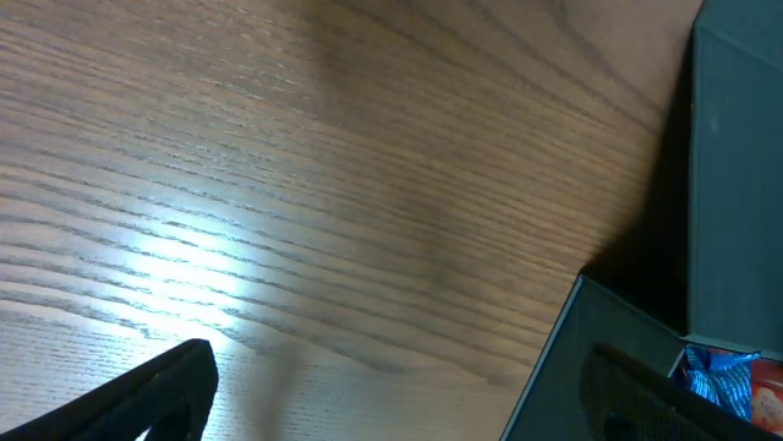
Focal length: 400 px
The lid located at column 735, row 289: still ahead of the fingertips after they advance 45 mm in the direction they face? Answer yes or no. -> yes
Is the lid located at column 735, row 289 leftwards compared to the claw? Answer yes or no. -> no
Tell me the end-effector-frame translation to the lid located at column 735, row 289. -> 180 mm right / 51 mm down / 100 mm forward
